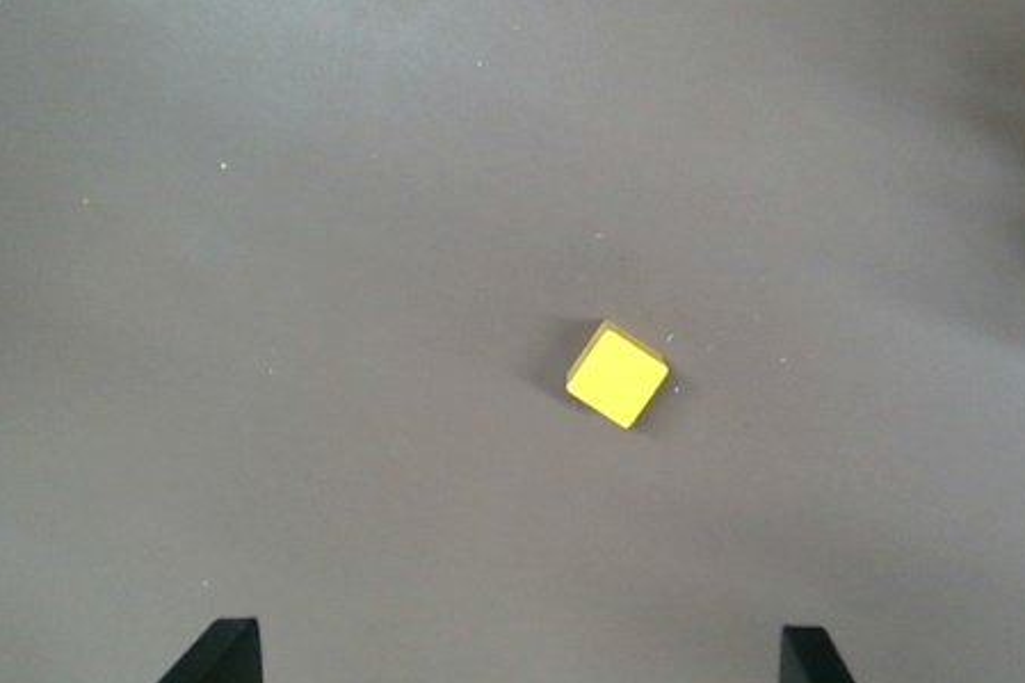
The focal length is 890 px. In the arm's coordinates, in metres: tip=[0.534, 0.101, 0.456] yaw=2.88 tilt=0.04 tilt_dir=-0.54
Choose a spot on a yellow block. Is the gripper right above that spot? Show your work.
Yellow block: pixel (619, 373)
Going straight down, the gripper lands at: (587, 346)
Gap right in the image ≈ 0.021 m
Gap up in the image ≈ -0.016 m
Image right, in the arm's axes = (cos(yaw), sin(yaw)) = (cos(2.88), sin(2.88)) = (-0.966, 0.259)
Image up, in the arm's axes = (-sin(yaw), cos(yaw)) = (-0.259, -0.966)
Move = gap right * image right + gap up * image up = 0.021 * (-0.966, 0.259) + (-0.016) * (-0.259, -0.966) = (-0.016, 0.021) m
Target = tip + move = (0.534, 0.101) + (-0.016, 0.021) = (0.518, 0.122) m
Distance to move = sqrt((-0.016)^2 + 0.021^2) = 0.026 m
Lined up (within 0.02 m)? 0.026 >= 0.02, so no
